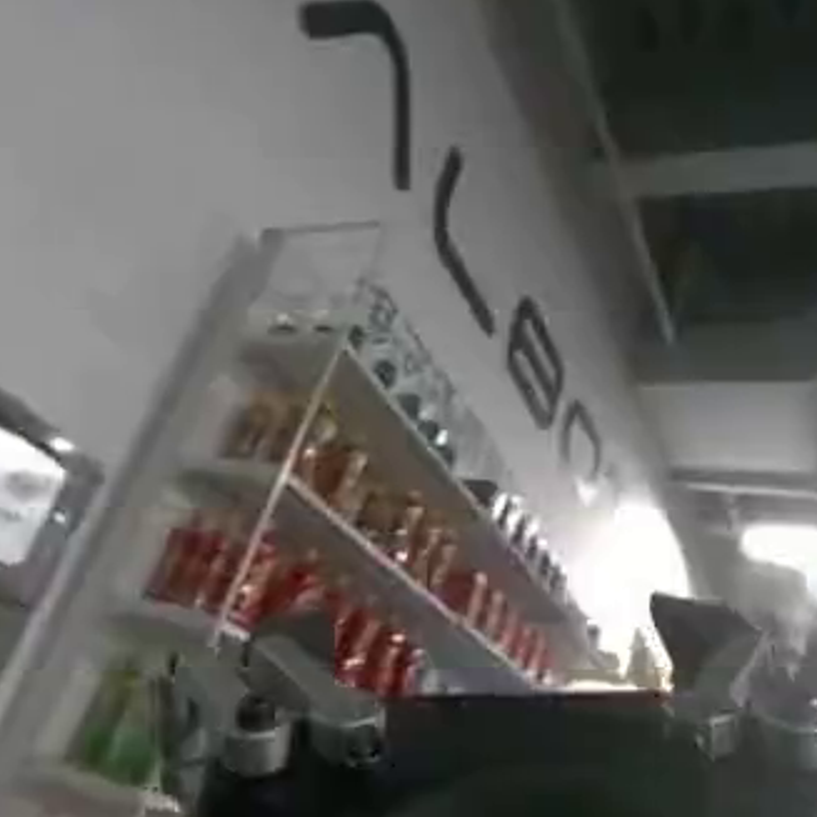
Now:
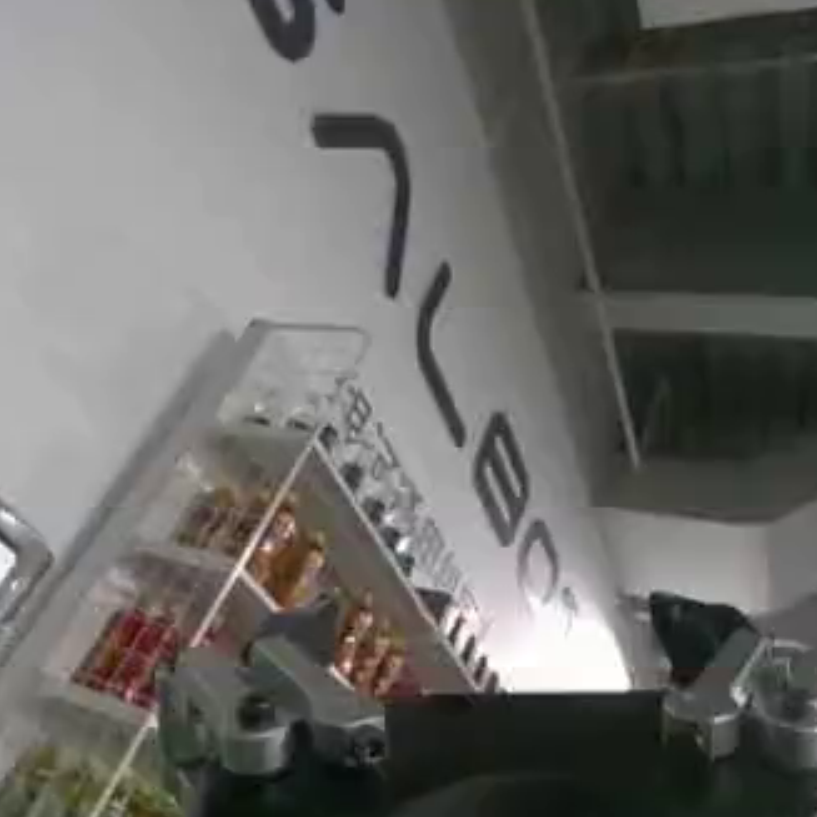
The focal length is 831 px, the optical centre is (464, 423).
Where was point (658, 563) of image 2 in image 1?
[702, 433]
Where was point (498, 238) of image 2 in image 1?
[507, 115]
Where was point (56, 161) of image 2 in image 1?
[45, 85]
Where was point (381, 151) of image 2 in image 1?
[374, 36]
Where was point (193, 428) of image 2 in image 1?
[222, 343]
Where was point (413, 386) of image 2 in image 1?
[435, 277]
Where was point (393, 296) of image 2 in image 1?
[405, 187]
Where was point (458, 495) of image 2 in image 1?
[493, 383]
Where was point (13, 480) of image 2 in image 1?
[55, 403]
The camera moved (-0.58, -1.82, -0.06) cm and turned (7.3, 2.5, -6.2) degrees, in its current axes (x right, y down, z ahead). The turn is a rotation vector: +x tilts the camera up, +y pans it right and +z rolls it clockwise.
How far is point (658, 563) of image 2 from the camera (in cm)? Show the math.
Same point in image 1: (702, 433)
Lens distortion: small
With the camera's turn undone = (702, 433) rotated by (-7.3, -2.5, 6.2) degrees = (658, 563)
Parallax in x = 658 - 658 = 0 px, too small to triangulate
Depth ≈ 536.7 cm
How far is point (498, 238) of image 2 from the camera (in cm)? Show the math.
Same point in image 1: (507, 115)
Lens distortion: small
With the camera's turn undone = (507, 115) rotated by (-7.3, -2.5, 6.2) degrees = (496, 235)
Parallax in y = 235 - 238 = -3 px, too small to triangulate
Depth ≈ 346.6 cm
